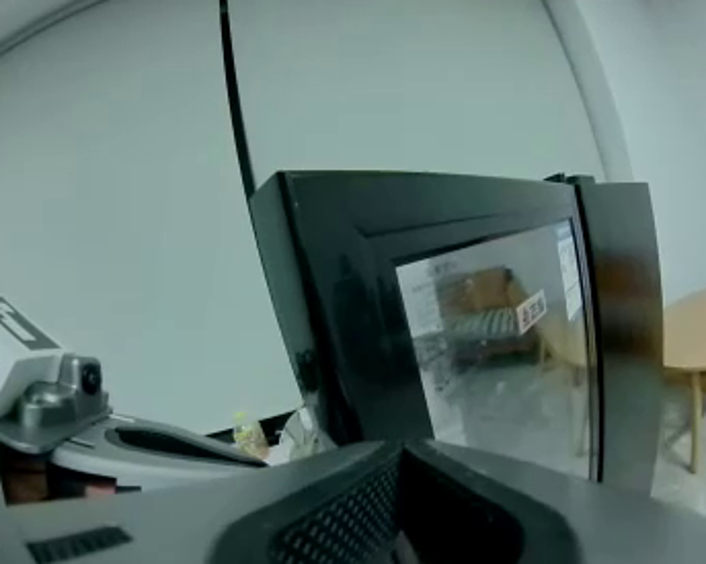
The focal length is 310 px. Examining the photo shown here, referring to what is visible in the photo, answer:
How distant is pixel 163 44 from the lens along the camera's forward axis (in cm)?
105.7

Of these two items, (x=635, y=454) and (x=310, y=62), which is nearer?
(x=635, y=454)

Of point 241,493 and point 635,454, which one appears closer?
point 241,493

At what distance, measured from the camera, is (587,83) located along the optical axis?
3.928 ft

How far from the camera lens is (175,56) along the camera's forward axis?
1068 mm

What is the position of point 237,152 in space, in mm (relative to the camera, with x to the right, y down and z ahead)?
(-450, -488, 1132)

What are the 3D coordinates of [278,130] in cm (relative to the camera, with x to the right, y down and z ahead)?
(-31.0, -60.1, 117.9)

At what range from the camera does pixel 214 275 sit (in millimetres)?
1132

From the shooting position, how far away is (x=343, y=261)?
0.393 feet

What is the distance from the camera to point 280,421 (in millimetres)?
1188

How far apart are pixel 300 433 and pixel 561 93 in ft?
6.530

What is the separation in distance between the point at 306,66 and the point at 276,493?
4.816 ft

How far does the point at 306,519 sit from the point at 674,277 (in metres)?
2.094

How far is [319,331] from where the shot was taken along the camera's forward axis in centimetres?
11.7

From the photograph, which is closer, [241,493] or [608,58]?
[241,493]

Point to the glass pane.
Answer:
(501, 320)

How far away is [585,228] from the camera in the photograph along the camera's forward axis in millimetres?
316

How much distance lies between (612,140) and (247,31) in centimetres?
182.1
